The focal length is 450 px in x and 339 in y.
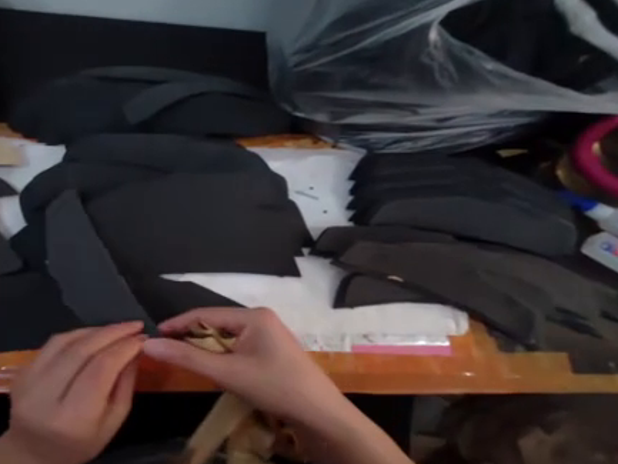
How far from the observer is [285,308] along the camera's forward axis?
416mm

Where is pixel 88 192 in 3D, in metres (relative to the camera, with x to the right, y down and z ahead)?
(-0.195, -0.048, 0.371)

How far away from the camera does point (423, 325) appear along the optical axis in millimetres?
456

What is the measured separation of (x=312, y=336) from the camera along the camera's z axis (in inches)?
16.16

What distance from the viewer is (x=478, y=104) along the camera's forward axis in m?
0.422

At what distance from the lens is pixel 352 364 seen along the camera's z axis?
40.4 centimetres

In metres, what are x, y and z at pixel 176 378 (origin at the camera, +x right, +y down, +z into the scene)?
(-0.107, 0.159, 0.349)

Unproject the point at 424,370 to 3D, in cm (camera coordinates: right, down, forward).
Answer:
(9.7, 16.2, 42.3)

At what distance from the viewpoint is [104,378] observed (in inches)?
8.80

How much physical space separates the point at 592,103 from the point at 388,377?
32.8 cm

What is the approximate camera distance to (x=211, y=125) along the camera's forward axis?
474 millimetres

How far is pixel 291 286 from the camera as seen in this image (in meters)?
0.430

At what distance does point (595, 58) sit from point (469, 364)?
0.392 meters

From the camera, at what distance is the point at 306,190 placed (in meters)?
0.500

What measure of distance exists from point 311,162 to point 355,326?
9.45 inches
